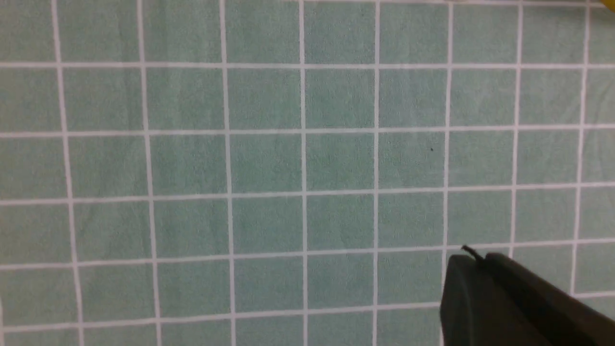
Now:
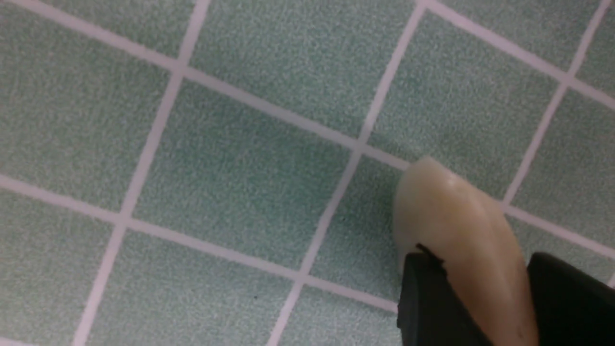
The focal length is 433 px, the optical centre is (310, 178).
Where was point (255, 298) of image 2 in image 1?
[361, 30]
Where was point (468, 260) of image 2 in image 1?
out of view
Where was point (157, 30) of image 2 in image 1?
out of view
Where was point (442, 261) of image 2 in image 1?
on the gripper
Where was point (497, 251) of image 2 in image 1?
out of view
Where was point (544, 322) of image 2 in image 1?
on the gripper
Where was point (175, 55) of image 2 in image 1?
out of view
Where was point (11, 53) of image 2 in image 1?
out of view
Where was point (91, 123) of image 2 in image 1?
out of view
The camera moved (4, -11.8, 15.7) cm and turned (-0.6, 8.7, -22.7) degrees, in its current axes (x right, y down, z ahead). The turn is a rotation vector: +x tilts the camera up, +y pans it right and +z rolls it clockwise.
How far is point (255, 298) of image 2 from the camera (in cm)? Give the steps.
Same point in image 1: (361, 30)
Lens distortion: small
Without the rotation = (361, 30) rotated by (0.6, -8.7, 22.7) degrees = (350, 45)
Parallax in y = 45 - 298 = -253 px
Pixels from centre = 45 - 178 = -133 px
Depth = (focal length · move down - pixels from centre · move ahead) / parallax = (433 · (-11.8) - (-133) · 15.7) / (-253) = (-5109.4 - (-2088.1)) / (-253) = -3021.3 / (-253) = 11.9 cm
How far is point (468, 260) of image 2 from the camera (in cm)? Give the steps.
Same point in image 1: out of view, so can't triangulate
Estimated depth ≈ 10.4 cm
